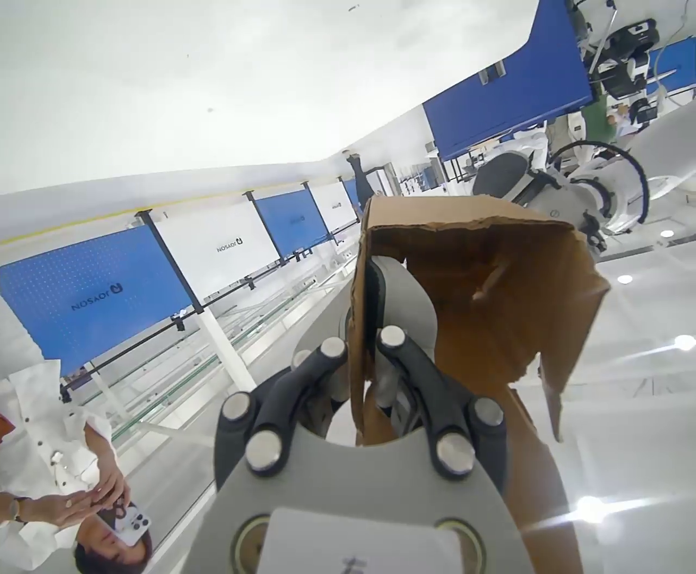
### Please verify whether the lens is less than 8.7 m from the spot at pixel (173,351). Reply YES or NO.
YES

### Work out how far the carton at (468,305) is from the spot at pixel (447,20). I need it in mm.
382 mm

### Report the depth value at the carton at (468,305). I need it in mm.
186 mm

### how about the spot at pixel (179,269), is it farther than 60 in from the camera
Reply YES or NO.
YES

